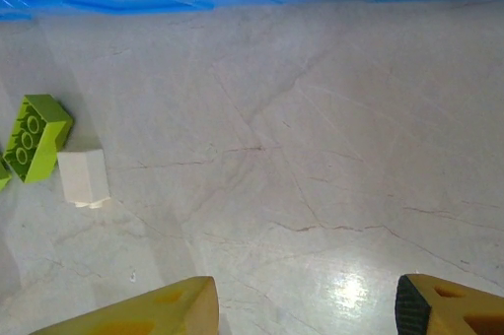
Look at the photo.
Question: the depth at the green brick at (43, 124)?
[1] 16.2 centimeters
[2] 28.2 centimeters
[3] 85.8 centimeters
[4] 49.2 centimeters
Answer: 2

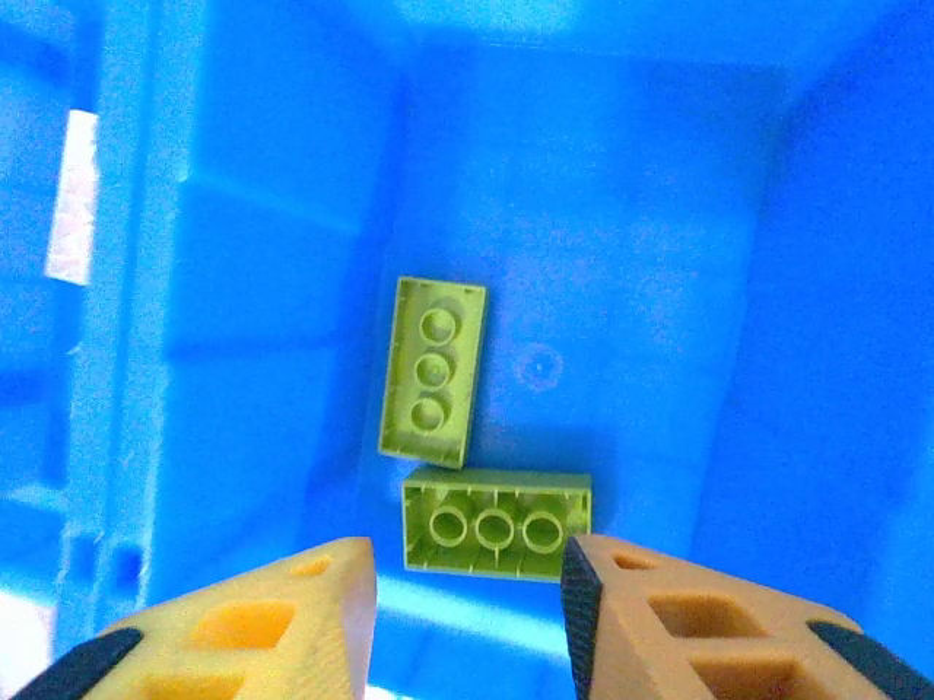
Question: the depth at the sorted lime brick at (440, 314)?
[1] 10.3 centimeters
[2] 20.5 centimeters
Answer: 2

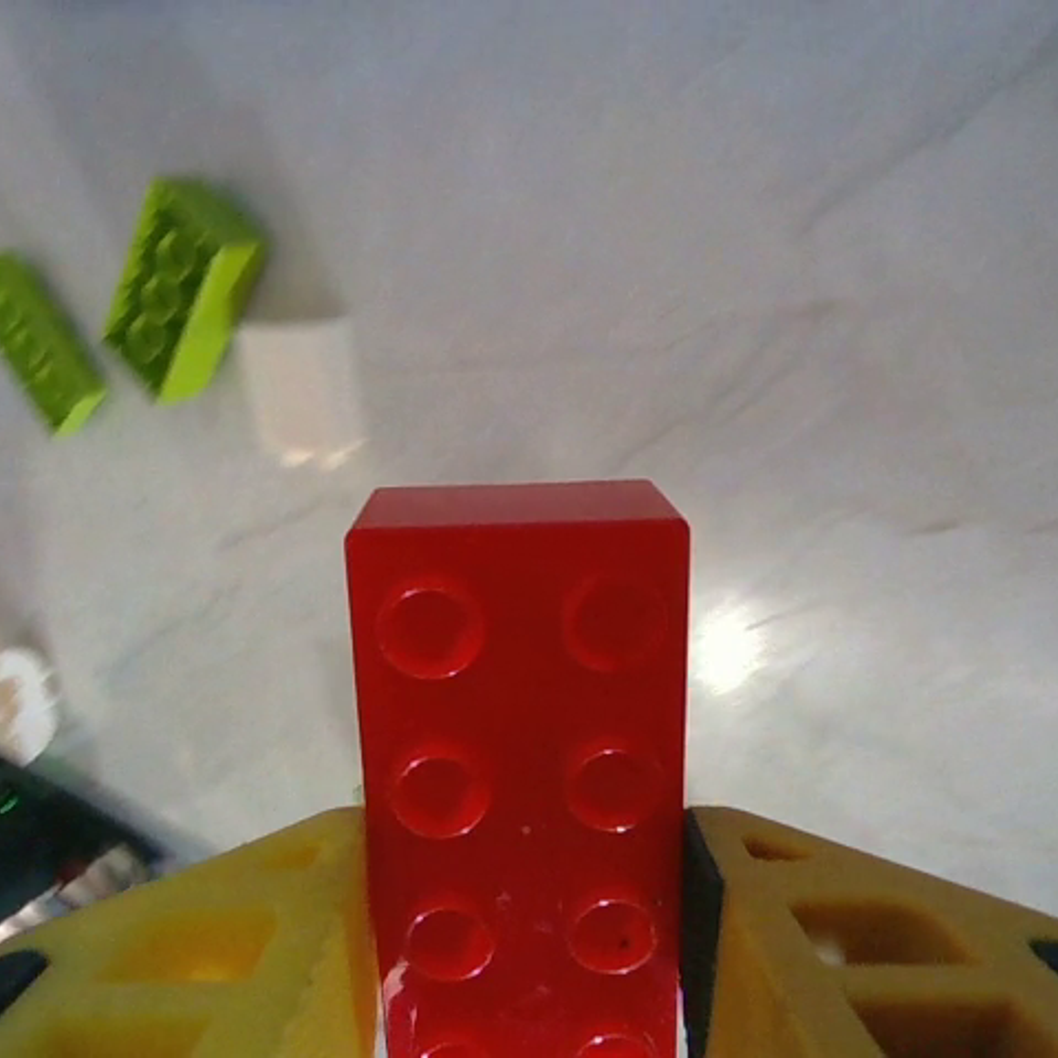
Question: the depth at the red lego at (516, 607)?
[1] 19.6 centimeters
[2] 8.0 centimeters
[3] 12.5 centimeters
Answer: 2

